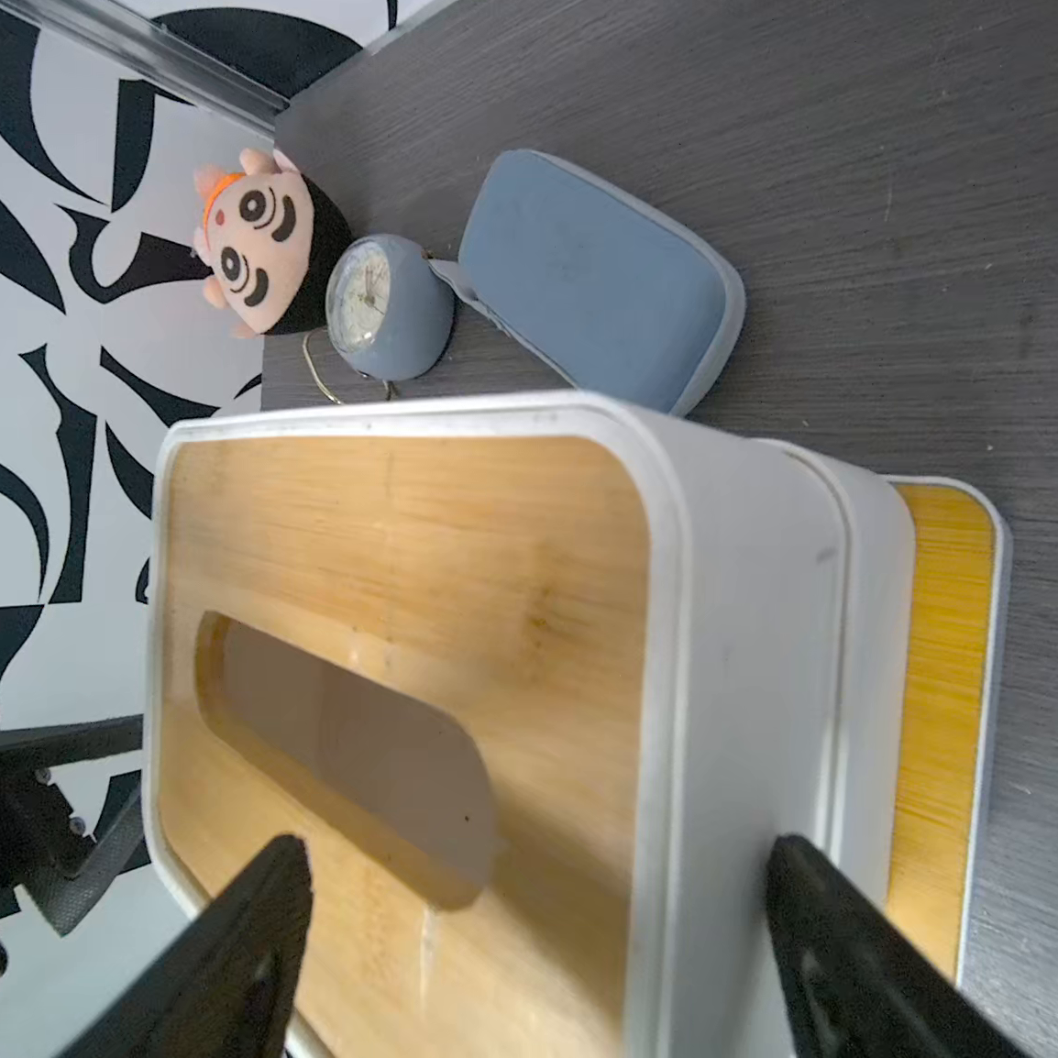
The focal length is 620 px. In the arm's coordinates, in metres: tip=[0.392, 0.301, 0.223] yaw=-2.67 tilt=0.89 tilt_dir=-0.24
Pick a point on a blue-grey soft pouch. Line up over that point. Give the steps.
Blue-grey soft pouch: at (589, 281)
Where the gripper would land: (546, 864)
Offset right in the picture ≈ -0.115 m (as if seen from straight overhead; perspective puts the point's pixel right of the landing spot)
Offset up in the picture ≈ 0.170 m
Picture right, in the arm's axes = (cos(yaw), sin(yaw)) = (cos(-2.67), sin(-2.67)) = (-0.891, -0.454)
Picture up, in the arm's axes = (-sin(yaw), cos(yaw)) = (0.454, -0.891)
Move = offset right × picture right + offset up × picture up = -0.115 × (-0.891, -0.454) + 0.170 × (0.454, -0.891) = (0.180, -0.099) m
Goal = tip + move = (0.392, 0.301) + (0.180, -0.099) = (0.572, 0.202) m
Length of the move = √(0.180² + (-0.099)²) = 0.205 m
Lined up already (within 0.02 m)? 0.205 ≥ 0.02, so no
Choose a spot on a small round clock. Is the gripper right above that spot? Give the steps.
Small round clock: at (386, 304)
Where the gripper would land: (546, 864)
Offset right in the picture ≈ -0.262 m
Offset up in the picture ≈ 0.192 m
Picture right, in the arm's axes = (cos(yaw), sin(yaw)) = (cos(-2.67), sin(-2.67)) = (-0.891, -0.454)
Picture up, in the arm's axes = (-sin(yaw), cos(yaw)) = (0.454, -0.891)
Move = offset right × picture right + offset up × picture up = -0.262 × (-0.891, -0.454) + 0.192 × (0.454, -0.891) = (0.321, -0.052) m
Goal = tip + move = (0.392, 0.301) + (0.321, -0.052) = (0.713, 0.249) m
Length of the move = √(0.321² + (-0.052)²) = 0.325 m
Lined up (within 0.02 m)? 0.325 ≥ 0.02, so no
